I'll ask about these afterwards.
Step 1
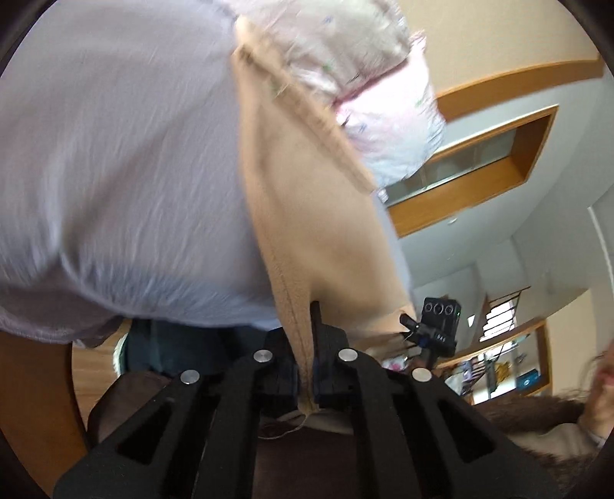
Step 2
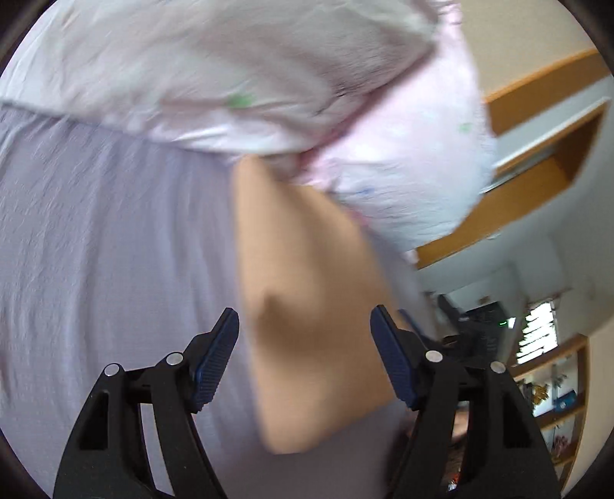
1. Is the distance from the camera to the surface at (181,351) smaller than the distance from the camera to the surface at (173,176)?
yep
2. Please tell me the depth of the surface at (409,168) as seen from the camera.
368 millimetres
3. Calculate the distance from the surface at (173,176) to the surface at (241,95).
100 millimetres
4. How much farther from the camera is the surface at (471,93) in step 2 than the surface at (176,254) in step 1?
161 millimetres
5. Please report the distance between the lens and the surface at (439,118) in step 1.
653 millimetres
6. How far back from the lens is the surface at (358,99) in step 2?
258 millimetres
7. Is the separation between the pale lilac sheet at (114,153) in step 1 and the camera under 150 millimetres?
yep
